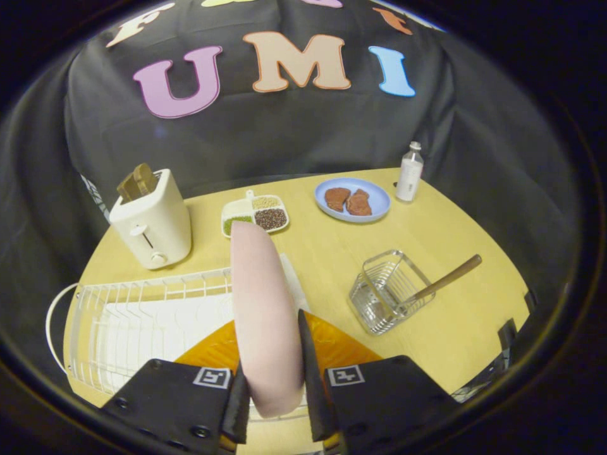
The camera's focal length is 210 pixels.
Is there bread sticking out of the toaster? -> Yes, there is.
Please tell me the depth of the cream toaster at 151,224 as seen from the camera. -> 11.5 inches
What depth does the camera see the spot at 440,249 at? -> 16.2 inches
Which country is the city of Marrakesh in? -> Morocco
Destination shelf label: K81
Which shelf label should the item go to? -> It should go to the shelf labeled K81.
Estimate how far from the lens the wooden handle at 448,278 is. -> 7.7 inches
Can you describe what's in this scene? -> A gripper is holding a long pale pink object over a yellow table. On the table are a white toaster with bread in it, a white wire rack, a divided dish, a blue plate with two brown pieces of food, a small wire basket and a bottle. Behind it hangs a dark cloth with colorful letters on it.
Checking: how far is the spot at 224,116 from my camera right now? -> 22.6 inches
